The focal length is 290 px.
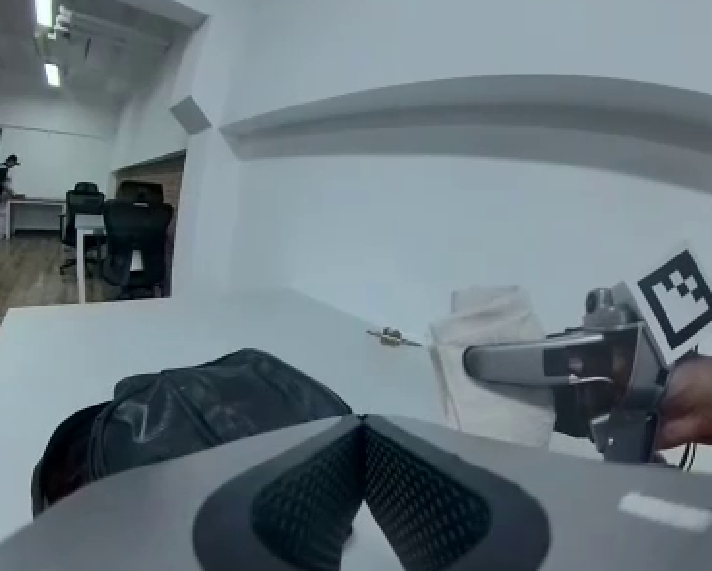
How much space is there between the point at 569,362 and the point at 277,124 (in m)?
1.44

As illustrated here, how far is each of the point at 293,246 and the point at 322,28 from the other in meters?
0.90

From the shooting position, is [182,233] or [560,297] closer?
[560,297]

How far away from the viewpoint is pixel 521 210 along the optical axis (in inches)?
27.28

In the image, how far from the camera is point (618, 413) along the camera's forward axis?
5.96 inches

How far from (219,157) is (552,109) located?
1.55 meters

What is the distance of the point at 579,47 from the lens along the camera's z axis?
0.42 metres

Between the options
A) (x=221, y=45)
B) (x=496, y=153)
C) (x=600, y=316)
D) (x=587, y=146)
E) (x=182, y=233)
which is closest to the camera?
(x=600, y=316)

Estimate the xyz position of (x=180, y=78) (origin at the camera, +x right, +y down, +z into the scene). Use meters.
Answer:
(-1.051, -1.231, 1.364)

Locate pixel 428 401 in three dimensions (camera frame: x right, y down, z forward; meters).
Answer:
(0.152, 0.245, 0.583)

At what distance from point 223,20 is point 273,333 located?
1.74 meters

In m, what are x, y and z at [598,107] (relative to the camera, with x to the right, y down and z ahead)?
(0.598, -0.436, 0.522)

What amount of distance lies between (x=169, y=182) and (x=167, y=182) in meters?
0.08

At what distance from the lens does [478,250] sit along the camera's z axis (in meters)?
0.77

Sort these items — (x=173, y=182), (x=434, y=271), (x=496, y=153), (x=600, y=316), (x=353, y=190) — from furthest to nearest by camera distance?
1. (x=173, y=182)
2. (x=353, y=190)
3. (x=434, y=271)
4. (x=496, y=153)
5. (x=600, y=316)

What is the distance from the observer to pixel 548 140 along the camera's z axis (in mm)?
626

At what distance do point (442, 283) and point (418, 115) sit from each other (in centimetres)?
54.9

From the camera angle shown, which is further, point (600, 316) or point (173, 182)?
point (173, 182)

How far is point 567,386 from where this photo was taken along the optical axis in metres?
0.18

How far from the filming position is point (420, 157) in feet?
2.82

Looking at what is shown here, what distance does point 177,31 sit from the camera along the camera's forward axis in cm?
237.8

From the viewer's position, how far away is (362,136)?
995 millimetres
